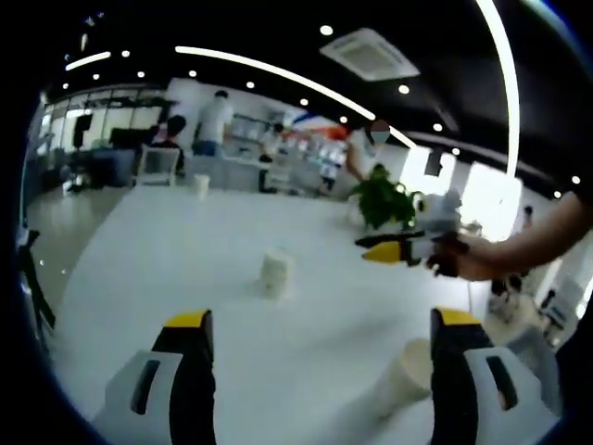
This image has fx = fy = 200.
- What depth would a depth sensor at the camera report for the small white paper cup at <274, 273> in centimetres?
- It's 33.8 cm away.
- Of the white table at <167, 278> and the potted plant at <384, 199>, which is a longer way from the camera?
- My answer is the potted plant.
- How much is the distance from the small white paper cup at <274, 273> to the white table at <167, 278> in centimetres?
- It comes to 21.6 cm.
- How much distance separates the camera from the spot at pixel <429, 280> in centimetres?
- The spot at pixel <429, 280> sits about 58.4 cm away.
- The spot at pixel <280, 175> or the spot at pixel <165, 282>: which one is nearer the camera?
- That would be the spot at pixel <165, 282>.
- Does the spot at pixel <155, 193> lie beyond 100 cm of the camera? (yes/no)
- No
